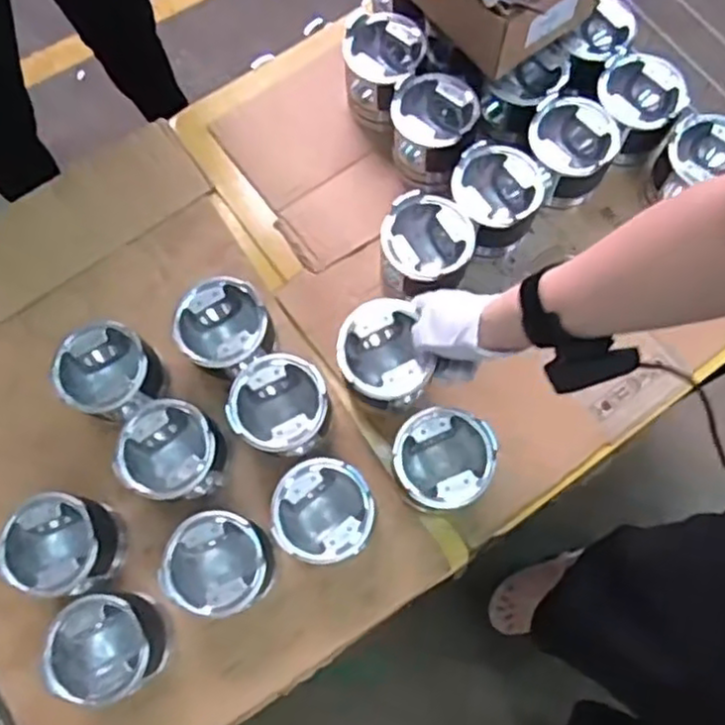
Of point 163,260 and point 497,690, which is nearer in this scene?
point 163,260

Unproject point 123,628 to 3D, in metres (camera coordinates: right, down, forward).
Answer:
(-0.243, 0.270, 0.709)

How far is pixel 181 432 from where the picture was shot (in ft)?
2.412

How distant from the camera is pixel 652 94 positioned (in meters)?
0.832

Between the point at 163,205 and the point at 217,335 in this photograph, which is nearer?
the point at 217,335

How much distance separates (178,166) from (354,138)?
228mm

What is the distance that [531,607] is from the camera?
1.217 m

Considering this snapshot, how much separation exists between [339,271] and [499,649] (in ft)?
2.572

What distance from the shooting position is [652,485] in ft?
4.229

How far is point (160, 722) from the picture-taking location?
2.447ft

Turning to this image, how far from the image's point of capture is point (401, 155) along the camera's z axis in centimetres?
83.7

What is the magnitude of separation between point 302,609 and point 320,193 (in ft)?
1.634

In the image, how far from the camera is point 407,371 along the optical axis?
0.680 meters

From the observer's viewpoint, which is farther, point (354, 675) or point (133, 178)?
point (354, 675)

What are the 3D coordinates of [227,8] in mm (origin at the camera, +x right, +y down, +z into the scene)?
(-325, -852, 1680)

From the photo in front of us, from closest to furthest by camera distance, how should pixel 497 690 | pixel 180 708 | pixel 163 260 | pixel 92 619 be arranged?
1. pixel 92 619
2. pixel 180 708
3. pixel 163 260
4. pixel 497 690

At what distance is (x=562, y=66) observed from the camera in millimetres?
837

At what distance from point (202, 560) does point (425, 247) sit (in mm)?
419

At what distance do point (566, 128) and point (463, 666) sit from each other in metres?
0.927

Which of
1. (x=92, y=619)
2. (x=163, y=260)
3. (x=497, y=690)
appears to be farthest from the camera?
(x=497, y=690)

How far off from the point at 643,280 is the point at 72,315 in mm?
638

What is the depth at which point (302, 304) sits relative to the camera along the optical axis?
834mm

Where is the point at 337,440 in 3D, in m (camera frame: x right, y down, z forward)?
(-0.029, 0.088, 0.792)
